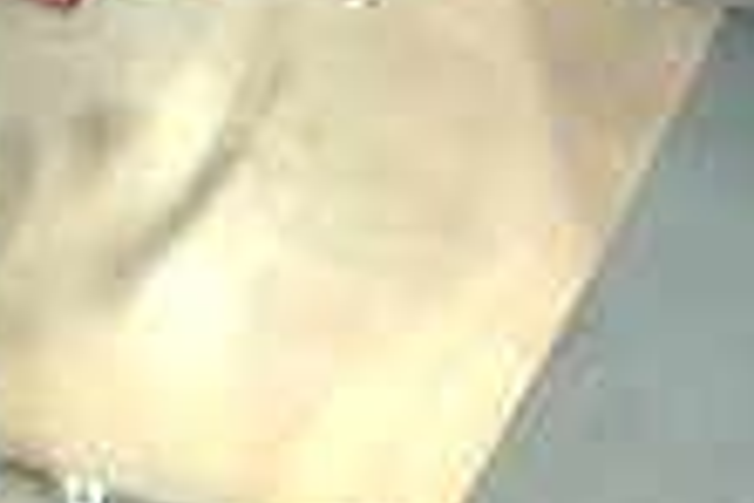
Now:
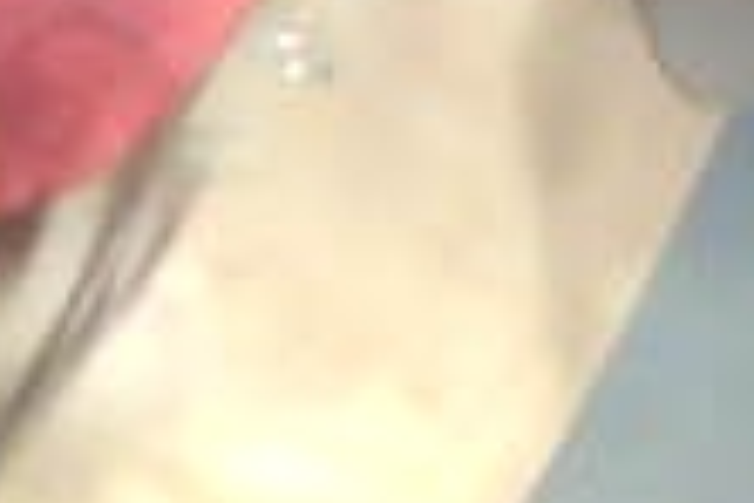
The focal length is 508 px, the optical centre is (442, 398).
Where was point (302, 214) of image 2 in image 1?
[361, 94]
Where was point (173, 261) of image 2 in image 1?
[267, 132]
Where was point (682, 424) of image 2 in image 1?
[728, 321]
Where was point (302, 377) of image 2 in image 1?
[365, 213]
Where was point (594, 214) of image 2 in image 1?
[598, 96]
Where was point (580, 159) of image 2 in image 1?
[581, 52]
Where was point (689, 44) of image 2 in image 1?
out of view
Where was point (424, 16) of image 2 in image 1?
out of view
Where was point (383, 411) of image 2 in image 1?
[428, 244]
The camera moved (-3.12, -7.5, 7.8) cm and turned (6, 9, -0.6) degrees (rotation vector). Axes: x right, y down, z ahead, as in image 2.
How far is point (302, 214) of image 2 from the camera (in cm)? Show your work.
Same point in image 1: (361, 94)
Lens distortion: too large to triangulate
Estimated depth ≈ 20.2 cm
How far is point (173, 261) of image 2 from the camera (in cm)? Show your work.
Same point in image 1: (267, 132)
Lens distortion: too large to triangulate
Estimated depth ≈ 17.9 cm
